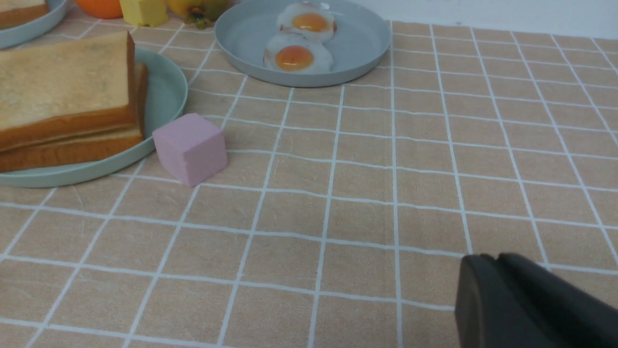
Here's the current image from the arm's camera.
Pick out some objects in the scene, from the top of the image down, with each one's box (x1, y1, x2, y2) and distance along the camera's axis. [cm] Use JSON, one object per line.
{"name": "gray plate", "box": [214, 0, 392, 87], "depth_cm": 49.2}
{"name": "gray plate", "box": [0, 0, 70, 49], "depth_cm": 44.3}
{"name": "fried egg", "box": [277, 2, 337, 43], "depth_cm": 49.2}
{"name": "bread slice", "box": [0, 31, 136, 151], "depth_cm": 31.6}
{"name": "fried egg", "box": [263, 31, 334, 74], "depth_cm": 44.2}
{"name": "green plate", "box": [0, 48, 188, 188], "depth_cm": 38.5}
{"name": "bread slice", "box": [0, 63, 149, 172], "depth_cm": 31.9}
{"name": "pink cube", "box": [153, 113, 227, 187], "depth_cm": 29.7}

